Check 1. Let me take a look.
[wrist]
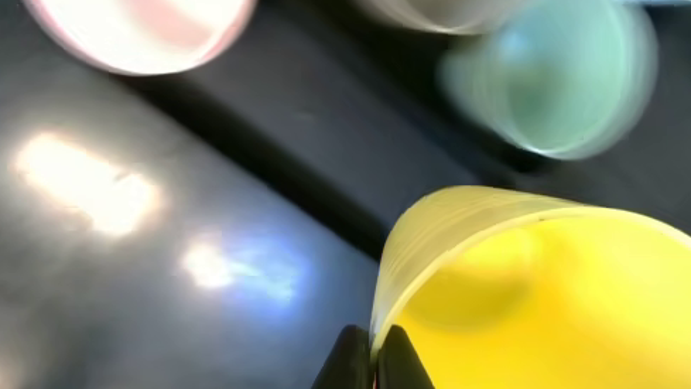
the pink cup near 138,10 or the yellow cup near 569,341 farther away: the pink cup
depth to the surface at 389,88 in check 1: 0.28 metres
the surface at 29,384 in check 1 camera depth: 0.27 metres
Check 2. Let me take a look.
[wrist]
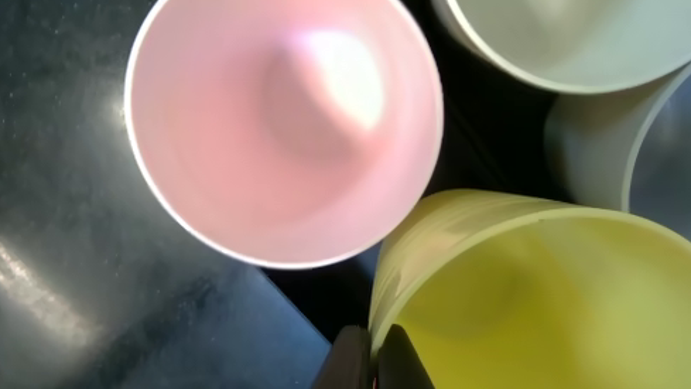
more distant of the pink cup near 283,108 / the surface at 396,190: the pink cup near 283,108
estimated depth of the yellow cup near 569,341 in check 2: 0.14 metres
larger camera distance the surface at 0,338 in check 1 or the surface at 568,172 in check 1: the surface at 568,172 in check 1
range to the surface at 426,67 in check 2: 0.10 metres
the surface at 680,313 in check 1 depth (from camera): 0.11 metres
